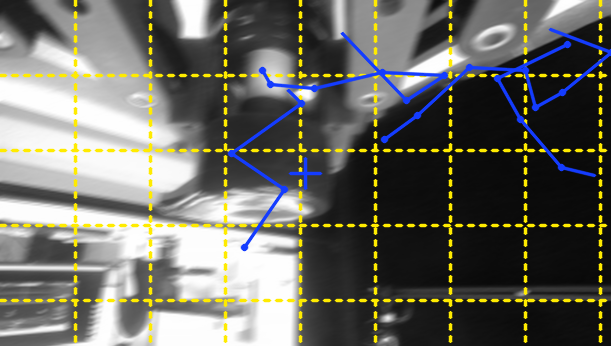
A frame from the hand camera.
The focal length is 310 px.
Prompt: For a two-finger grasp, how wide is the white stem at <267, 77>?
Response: 12 millimeters

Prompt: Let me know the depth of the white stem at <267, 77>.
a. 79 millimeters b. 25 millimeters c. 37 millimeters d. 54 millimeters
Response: a

